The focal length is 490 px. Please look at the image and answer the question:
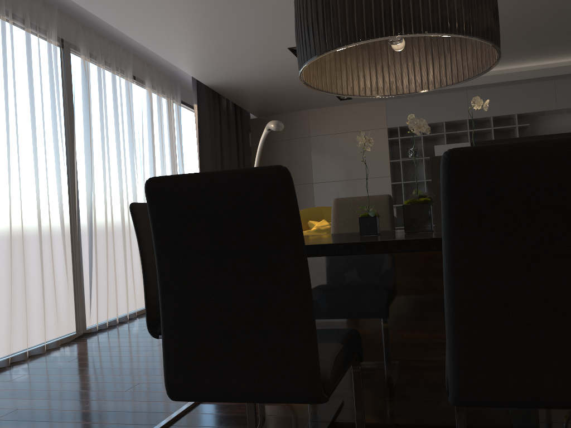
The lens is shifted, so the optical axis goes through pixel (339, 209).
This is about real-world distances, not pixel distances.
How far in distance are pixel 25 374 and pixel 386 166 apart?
5049 millimetres

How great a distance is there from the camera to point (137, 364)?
3110 mm

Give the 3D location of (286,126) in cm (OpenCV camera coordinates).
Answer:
(-81, -125, 745)

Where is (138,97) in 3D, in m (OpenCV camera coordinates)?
(-2.12, -1.17, 5.17)

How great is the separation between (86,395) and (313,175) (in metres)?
5.02

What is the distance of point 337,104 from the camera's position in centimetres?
712

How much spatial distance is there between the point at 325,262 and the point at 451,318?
99 centimetres

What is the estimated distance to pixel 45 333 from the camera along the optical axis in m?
3.58

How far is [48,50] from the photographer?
382cm

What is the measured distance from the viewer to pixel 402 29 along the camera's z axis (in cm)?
159

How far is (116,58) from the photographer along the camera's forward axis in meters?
4.82

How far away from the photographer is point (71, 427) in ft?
7.09

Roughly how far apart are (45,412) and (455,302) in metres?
2.26

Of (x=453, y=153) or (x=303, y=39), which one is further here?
(x=303, y=39)

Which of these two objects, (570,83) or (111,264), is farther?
(570,83)

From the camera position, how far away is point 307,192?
7320 mm

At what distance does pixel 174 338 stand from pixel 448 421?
118 centimetres

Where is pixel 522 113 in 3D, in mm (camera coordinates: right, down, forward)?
(2482, -1296, 6637)

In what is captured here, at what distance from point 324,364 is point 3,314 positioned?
2999 mm

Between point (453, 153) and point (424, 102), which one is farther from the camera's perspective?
point (424, 102)

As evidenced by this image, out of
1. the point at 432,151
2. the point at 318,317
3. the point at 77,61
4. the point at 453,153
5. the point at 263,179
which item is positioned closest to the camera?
the point at 453,153

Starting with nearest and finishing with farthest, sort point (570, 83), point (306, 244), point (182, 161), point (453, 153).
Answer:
point (453, 153)
point (306, 244)
point (182, 161)
point (570, 83)

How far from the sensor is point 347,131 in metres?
7.17
